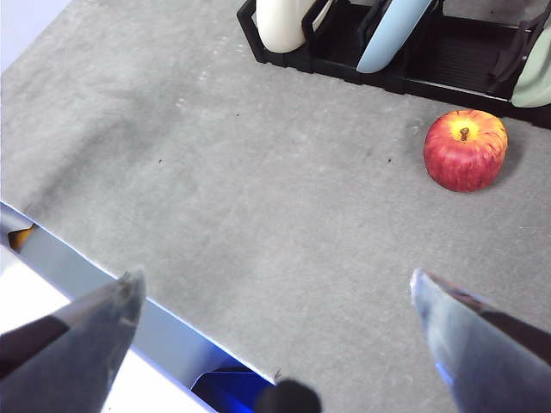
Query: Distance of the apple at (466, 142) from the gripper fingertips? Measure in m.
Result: It measures 0.274m.
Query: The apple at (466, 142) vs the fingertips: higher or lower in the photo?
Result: In the photo, the apple at (466, 142) appears higher than the fingertips.
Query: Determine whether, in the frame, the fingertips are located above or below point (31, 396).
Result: The fingertips appear above point (31, 396) in the frame.
